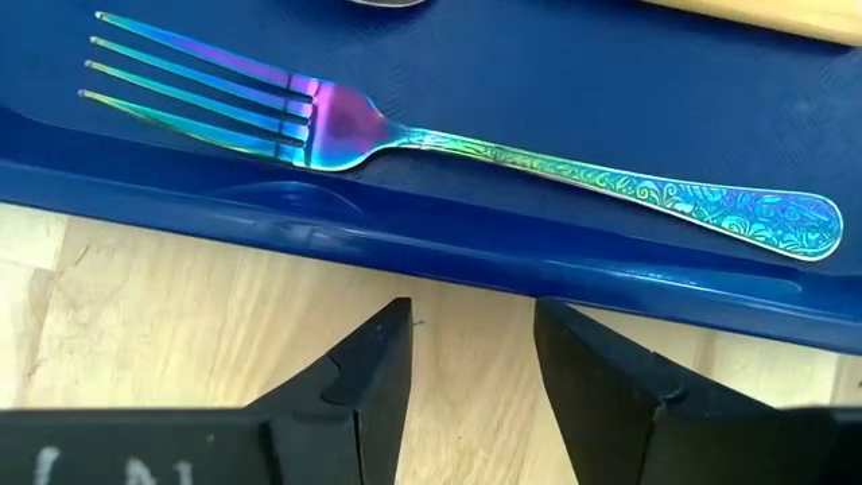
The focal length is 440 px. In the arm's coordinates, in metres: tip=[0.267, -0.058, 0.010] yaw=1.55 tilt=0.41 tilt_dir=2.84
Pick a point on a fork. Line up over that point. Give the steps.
Fork: pixel (445, 140)
Going straight down, the gripper lands at: (462, 315)
Gap right in the picture ≈ -0.007 m
Gap up in the picture ≈ 0.047 m
Picture right, in the arm's axes = (cos(yaw), sin(yaw)) = (cos(1.55), sin(1.55)) = (0.021, 1.000)
Picture up, in the arm's axes = (-sin(yaw), cos(yaw)) = (-1.000, 0.021)
Move = gap right · picture right + gap up · picture up = -0.007 · (0.021, 1.000) + 0.047 · (-1.000, 0.021) = (-0.047, -0.006) m
New position = tip + move = (0.267, -0.058) + (-0.047, -0.006) = (0.220, -0.064) m
Distance to move = √((-0.047)² + (-0.006)²) = 0.047 m
Lined up to begin with (within 0.02 m)? 0.047 ≥ 0.02, so no
